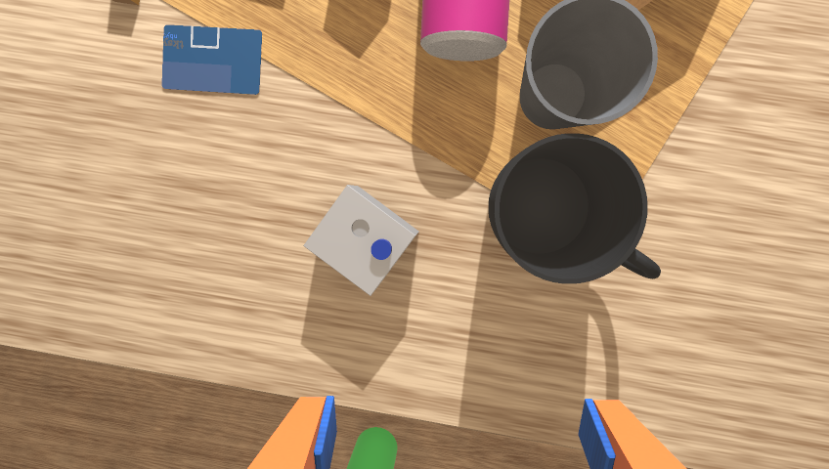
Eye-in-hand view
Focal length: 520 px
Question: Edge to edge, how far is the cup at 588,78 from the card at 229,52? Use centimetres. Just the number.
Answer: 21.9

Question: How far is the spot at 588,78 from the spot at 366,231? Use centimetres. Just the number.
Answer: 21.3

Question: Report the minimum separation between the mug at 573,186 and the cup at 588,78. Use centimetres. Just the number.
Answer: 0.6

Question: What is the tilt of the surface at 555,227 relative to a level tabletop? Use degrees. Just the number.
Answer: 0

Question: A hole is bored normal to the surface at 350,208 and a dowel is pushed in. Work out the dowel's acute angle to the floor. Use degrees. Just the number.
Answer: 90

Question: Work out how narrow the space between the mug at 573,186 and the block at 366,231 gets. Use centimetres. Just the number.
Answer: 5.7

